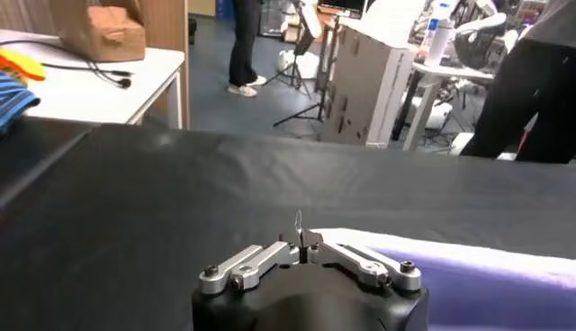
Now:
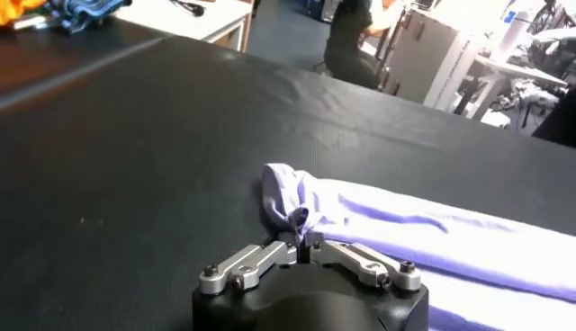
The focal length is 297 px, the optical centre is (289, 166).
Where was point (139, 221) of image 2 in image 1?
[88, 306]
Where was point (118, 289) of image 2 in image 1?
out of view
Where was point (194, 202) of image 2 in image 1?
[152, 270]
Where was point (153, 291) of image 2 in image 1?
out of view
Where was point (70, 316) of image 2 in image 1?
out of view
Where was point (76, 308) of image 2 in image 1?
out of view
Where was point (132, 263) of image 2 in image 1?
out of view
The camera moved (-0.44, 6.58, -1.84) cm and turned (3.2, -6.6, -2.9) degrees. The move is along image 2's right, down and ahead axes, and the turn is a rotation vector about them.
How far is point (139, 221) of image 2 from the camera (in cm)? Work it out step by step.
Same point in image 1: (88, 306)
Lens distortion: small
Corrected for the turn = (88, 306) rotated by (-3.2, 6.6, 2.9) degrees = (123, 307)
Shift in y = 307 - 221 = 86 px
Pixels from centre = 307 - 166 = 141 px
Depth = (focal length × move down - pixels from centre × move ahead) / shift = (297 × 6.58 - 141 × (-1.84)) / 86 = (1954.26 - (-259.44)) / 86 = 2213.7 / 86 = 25.7 cm
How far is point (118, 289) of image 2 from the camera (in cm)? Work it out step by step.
Same point in image 1: out of view, so can't triangulate
Depth ≈ 20.3 cm
